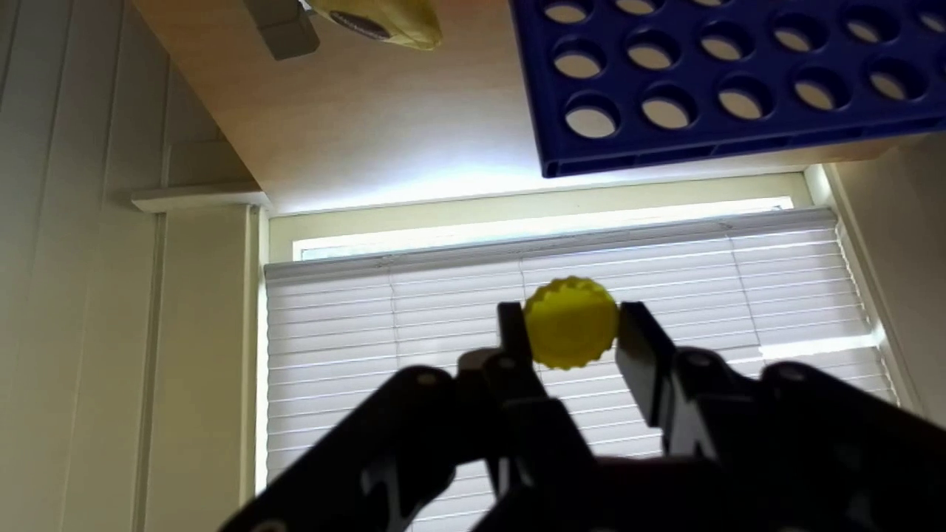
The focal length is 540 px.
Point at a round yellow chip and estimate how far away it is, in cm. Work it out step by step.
Pixel: (570, 311)
Edge pixels: (564, 279), (581, 366)
Size in pixels = sqrt((581 - 564)^2 + (366 - 279)^2) = 89 px
True size: about 2.7 cm
Depth = focal length * true size / size in pixels = 540 * 2.7 / 89 = 16.4 cm
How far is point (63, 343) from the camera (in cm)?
73.1
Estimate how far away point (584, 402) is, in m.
0.739
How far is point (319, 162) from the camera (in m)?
0.660
